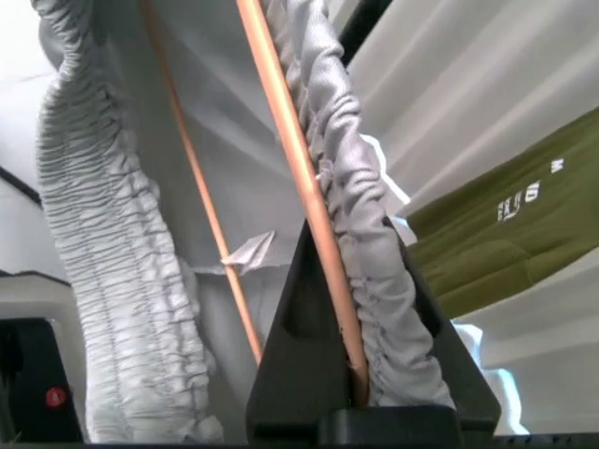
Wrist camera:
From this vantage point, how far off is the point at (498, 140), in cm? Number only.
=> 117.2
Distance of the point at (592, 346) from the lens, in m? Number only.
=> 1.058
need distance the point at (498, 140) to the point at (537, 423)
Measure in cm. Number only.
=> 91.8
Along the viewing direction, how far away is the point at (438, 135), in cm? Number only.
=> 136.3
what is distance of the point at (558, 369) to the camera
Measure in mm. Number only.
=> 1161
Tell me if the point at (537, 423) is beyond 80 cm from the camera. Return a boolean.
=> True
